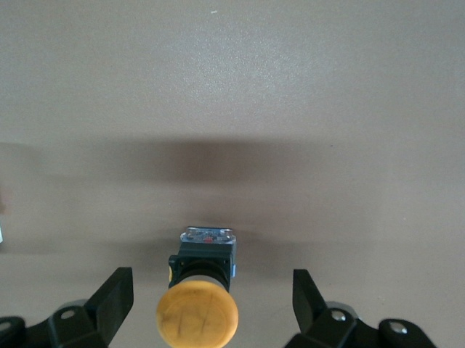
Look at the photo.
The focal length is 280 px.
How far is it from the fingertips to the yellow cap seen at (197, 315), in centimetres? Approx. 3.6 cm.
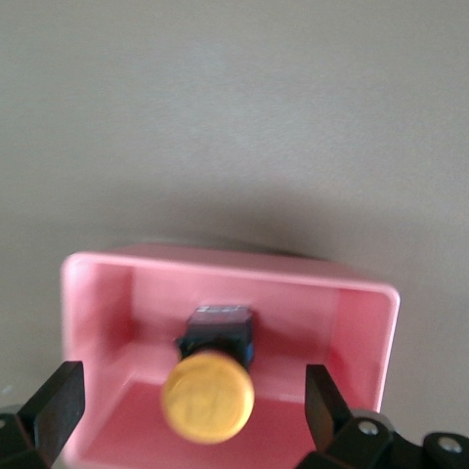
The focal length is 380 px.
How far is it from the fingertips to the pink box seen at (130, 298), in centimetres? Approx. 9.0 cm.
